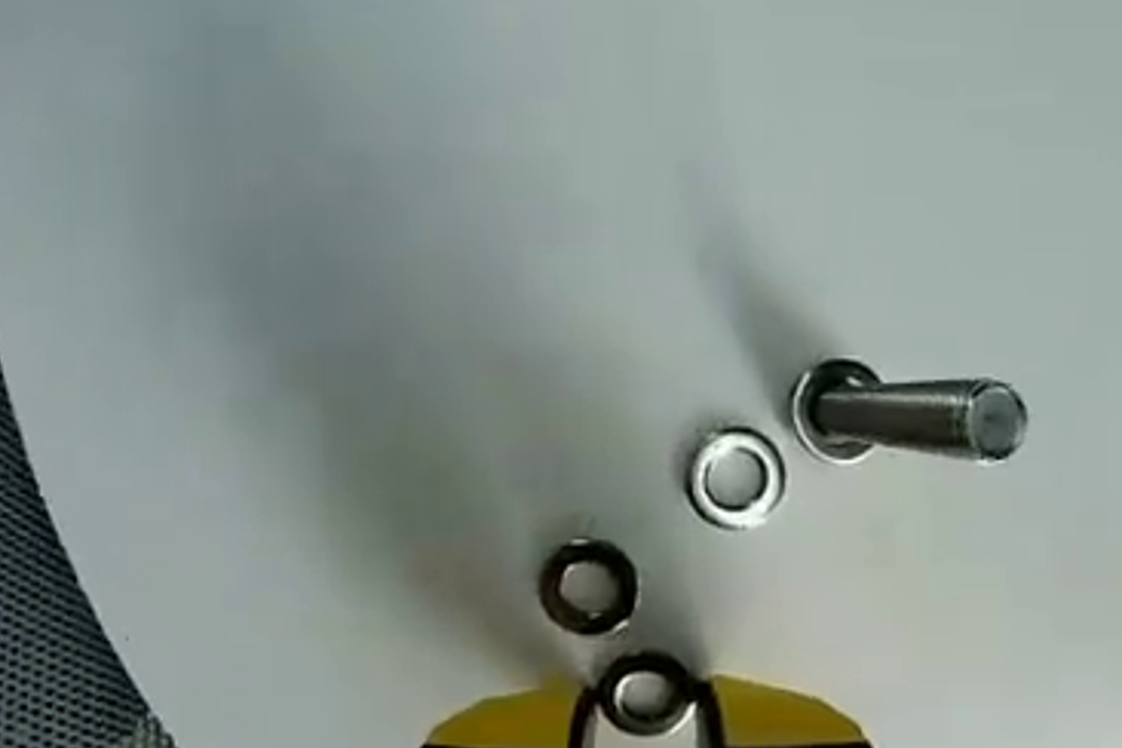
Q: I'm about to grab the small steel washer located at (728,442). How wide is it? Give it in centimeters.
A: around 1.9 cm
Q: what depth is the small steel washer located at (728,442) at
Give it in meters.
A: around 0.121 m
